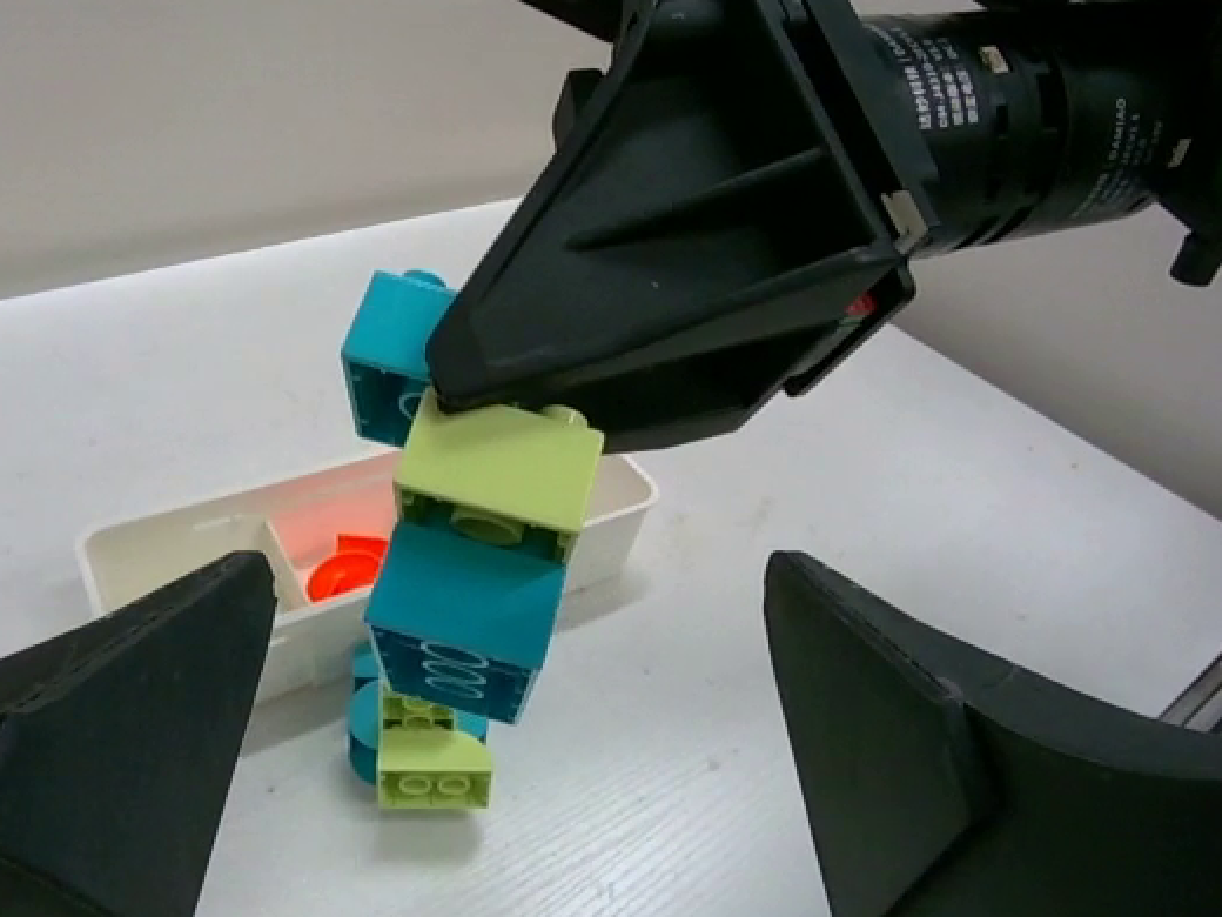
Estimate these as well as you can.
If only the left half of the picture were kept, would the cyan-blue lego at column 403, row 309 be cropped out? Answer in JSON.
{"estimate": "no"}
Tearing strips off a print of this image starting at its top, which of the yellow-green lego at column 501, row 473 or the cyan-blue lego at column 403, row 309 is torn away first? Answer in JSON.
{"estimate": "the cyan-blue lego"}
